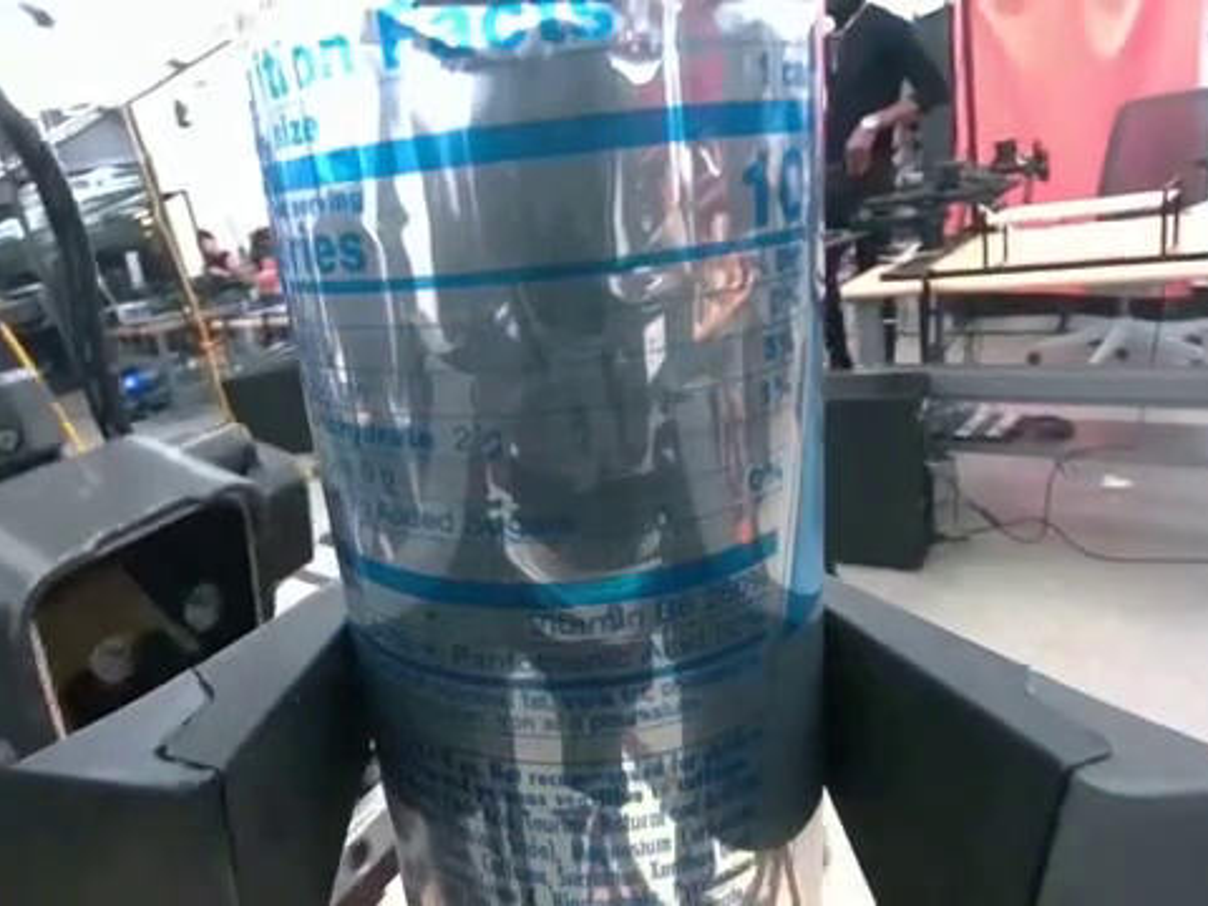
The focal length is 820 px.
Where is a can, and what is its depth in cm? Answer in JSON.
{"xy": [547, 164], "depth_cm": 6.2}
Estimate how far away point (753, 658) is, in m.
0.077
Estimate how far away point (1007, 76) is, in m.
3.104
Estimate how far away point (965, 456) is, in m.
2.869
